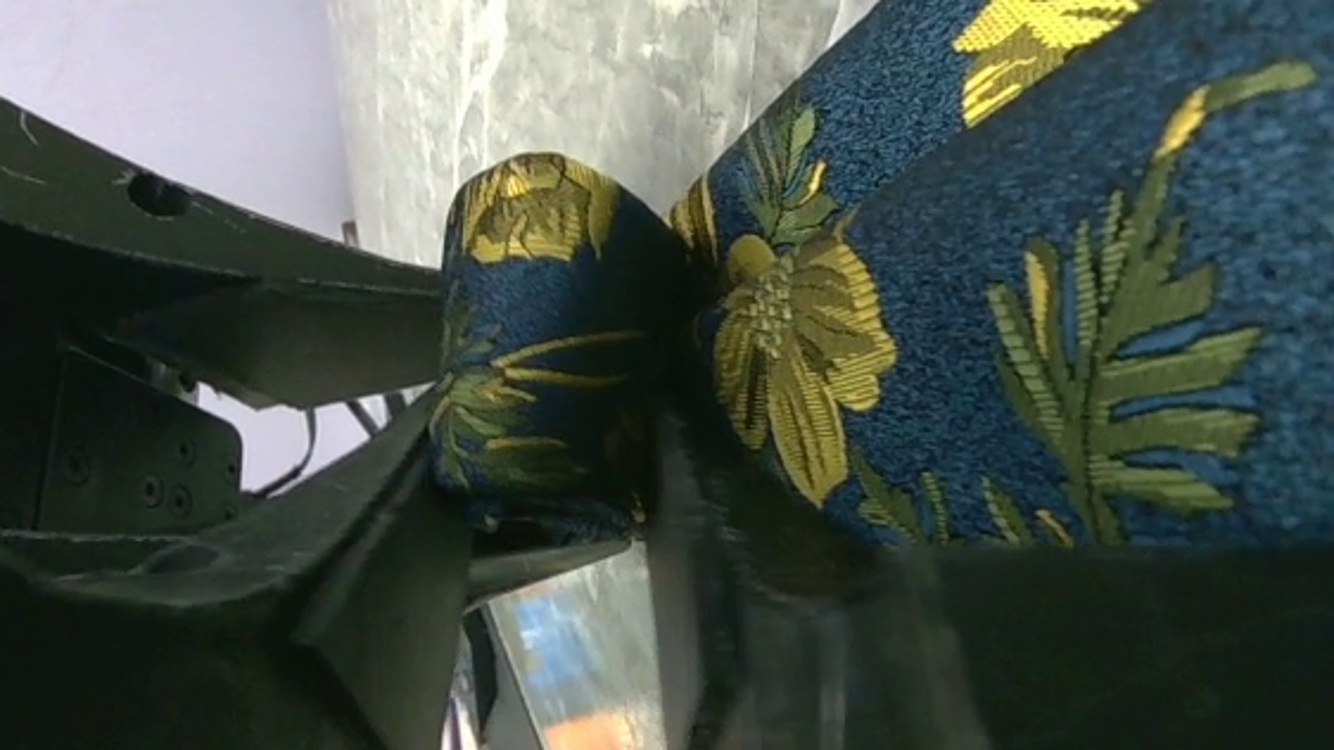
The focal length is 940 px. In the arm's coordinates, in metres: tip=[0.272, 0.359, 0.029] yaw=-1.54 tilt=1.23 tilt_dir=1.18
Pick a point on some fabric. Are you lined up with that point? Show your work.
Fabric: pixel (1000, 285)
Where the gripper would land if lowered straight down: (562, 391)
Error right in the image ≈ 0.072 m
Error up in the image ≈ 0.053 m
Image right, in the arm's axes = (cos(yaw), sin(yaw)) = (cos(-1.54), sin(-1.54)) = (0.031, -1.000)
Image up, in the arm's axes = (-sin(yaw), cos(yaw)) = (1.000, 0.031)
Move = error right * image right + error up * image up = 0.072 * (0.031, -1.000) + 0.053 * (1.000, 0.031) = (0.055, -0.070) m
Goal = tip + move = (0.272, 0.359) + (0.055, -0.070) = (0.327, 0.289) m
Distance to move = sqrt(0.055^2 + (-0.070)^2) = 0.089 m
Lined up (within 0.02 m)? 0.089 >= 0.02, so no
